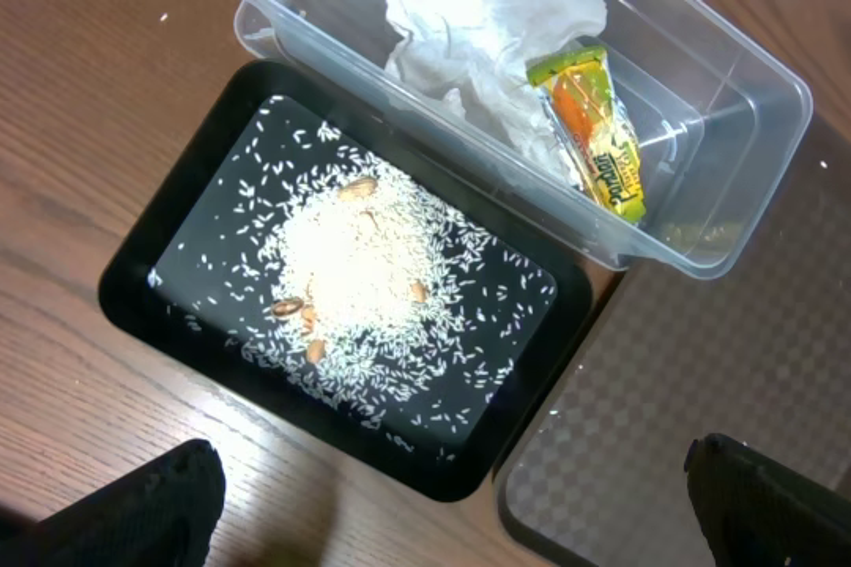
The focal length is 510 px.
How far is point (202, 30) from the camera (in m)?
0.331
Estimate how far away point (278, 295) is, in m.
0.349
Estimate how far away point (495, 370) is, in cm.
38.0
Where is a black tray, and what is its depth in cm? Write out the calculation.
Location: (445, 465)
Edge pixels: (171, 174), (550, 385)
Apparent size = sqrt((550 - 171)^2 + (385 - 174)^2) = 434 px
Real size ≈ 29.8 cm
Depth = focal length * real size / apparent size = 510 * 29.8 / 434 = 35.0 cm
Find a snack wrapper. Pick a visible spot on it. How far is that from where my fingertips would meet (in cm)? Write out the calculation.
Where the fingertips would meet: at (445, 465), depth ≈ 9.5 cm
Snack wrapper: at (571, 79), depth ≈ 32.9 cm
Ahead = object depth - fingertip depth = 32.9 - 9.5 = 23.4 cm
Right of the fingertips ≈ 7.8 cm
Down from the fingertips ≈ -16.6 cm
Total distance = sqrt(ahead^2 + right^2 + down^2) = sqrt(23.4^2 + 7.8^2 + (-16.6)^2) = 29.7 cm
